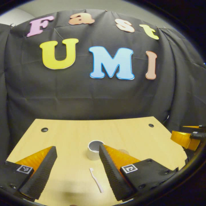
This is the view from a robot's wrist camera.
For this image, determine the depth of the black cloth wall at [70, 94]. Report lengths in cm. 78.8
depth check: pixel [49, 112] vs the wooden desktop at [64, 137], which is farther pixel [49, 112]
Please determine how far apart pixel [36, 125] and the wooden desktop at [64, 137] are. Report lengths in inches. 11.8
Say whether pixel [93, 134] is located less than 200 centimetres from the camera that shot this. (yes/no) yes
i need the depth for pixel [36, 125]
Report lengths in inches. 23.5
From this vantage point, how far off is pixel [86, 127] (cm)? 71.7
